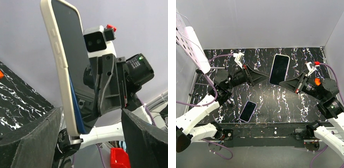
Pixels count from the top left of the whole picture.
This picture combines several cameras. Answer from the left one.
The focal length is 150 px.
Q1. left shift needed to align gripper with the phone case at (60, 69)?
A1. Yes.

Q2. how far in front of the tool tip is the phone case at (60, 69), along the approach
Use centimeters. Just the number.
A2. 3.4

